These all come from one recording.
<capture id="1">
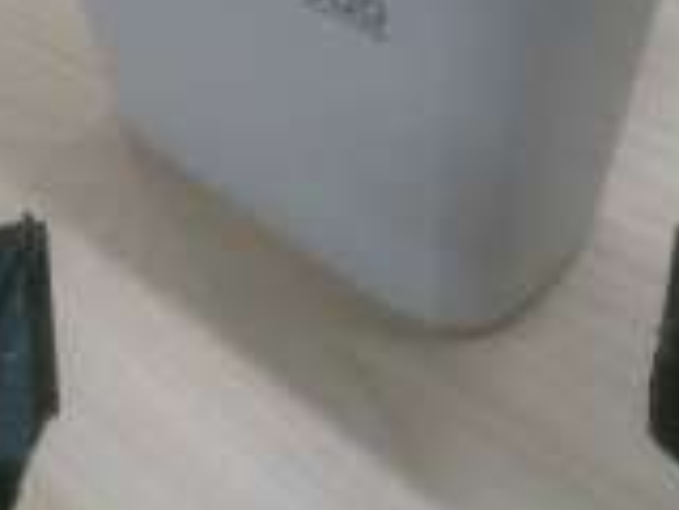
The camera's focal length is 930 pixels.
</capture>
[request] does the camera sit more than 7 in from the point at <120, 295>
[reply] Yes.
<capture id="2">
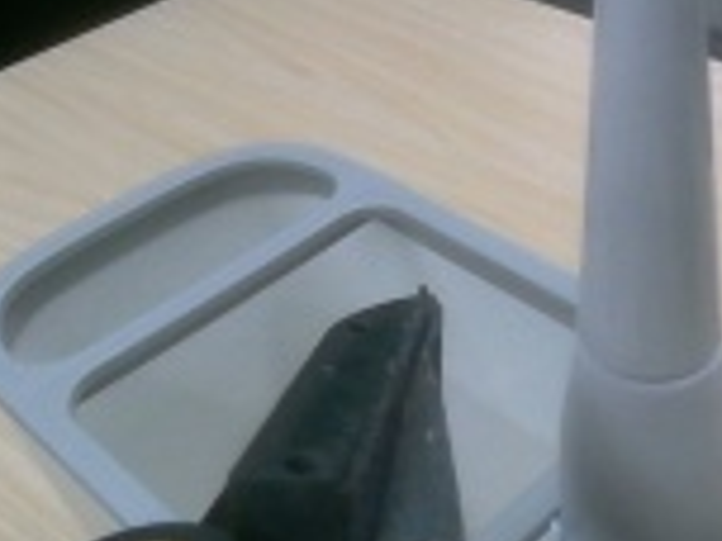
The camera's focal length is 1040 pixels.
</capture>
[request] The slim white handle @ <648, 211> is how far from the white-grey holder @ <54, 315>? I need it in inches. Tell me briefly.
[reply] Just about 5.4 in.
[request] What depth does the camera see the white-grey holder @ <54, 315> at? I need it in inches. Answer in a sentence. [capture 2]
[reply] The white-grey holder @ <54, 315> sits about 7.8 in away.
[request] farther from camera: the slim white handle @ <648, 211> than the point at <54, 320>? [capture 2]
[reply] No.
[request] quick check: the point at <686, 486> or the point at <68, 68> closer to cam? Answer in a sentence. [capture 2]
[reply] The point at <686, 486> is closer to the camera.
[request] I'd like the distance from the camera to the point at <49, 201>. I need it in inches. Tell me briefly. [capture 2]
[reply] 16.9 in, roughly.
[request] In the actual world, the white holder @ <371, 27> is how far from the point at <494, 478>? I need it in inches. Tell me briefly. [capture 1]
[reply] About 4.2 in.
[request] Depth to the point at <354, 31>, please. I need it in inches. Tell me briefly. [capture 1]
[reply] About 6.7 in.
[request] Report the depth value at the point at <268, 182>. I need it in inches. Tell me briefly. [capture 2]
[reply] Somewhere near 8.6 in.
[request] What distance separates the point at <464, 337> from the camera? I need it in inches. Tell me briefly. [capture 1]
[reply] Roughly 9.3 in from the viewpoint.
